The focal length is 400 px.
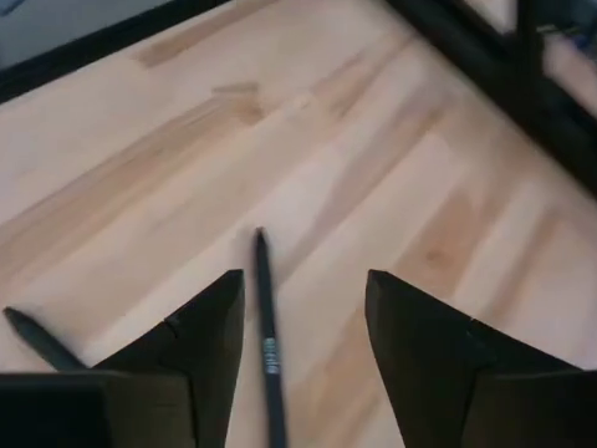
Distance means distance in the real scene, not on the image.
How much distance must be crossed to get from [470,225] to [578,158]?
14.4 cm

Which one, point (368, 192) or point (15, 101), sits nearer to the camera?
point (15, 101)

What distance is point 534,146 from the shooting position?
38.1cm

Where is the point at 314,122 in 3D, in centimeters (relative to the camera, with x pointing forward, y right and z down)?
(30.0, 1.1, -7.5)

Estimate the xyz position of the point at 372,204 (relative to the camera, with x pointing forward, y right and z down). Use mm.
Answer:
(287, 51, -14)

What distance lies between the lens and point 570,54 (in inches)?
18.15

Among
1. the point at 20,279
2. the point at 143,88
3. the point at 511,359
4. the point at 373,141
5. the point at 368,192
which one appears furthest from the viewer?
the point at 373,141

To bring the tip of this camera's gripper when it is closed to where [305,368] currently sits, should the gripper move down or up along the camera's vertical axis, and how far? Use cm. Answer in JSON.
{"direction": "down", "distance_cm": 6.2}

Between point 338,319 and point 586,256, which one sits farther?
point 586,256

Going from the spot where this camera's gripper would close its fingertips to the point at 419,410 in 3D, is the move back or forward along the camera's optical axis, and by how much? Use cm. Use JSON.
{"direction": "back", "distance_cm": 3.0}

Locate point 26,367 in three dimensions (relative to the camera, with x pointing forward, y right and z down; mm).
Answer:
(177, -125, 66)

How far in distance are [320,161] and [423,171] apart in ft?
0.29

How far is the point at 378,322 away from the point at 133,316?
14.9 centimetres

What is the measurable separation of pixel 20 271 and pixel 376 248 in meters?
0.21

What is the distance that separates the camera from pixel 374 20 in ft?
1.24

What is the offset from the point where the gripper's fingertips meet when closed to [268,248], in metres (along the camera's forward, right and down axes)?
(0.132, -0.022, -0.003)

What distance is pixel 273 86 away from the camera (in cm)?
30.0

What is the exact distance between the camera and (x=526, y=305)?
0.30m

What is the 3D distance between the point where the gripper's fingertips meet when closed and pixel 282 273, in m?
0.13

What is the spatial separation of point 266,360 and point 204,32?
239 millimetres

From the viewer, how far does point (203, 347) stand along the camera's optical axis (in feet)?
0.21

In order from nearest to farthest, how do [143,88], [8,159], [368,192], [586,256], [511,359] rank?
1. [511,359]
2. [8,159]
3. [143,88]
4. [368,192]
5. [586,256]

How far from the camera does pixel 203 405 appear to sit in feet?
0.20

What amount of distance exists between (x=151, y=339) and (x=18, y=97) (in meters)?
0.23

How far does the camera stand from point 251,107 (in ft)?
0.94

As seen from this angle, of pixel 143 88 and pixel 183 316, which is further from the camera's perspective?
pixel 143 88

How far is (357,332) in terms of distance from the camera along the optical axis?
243mm
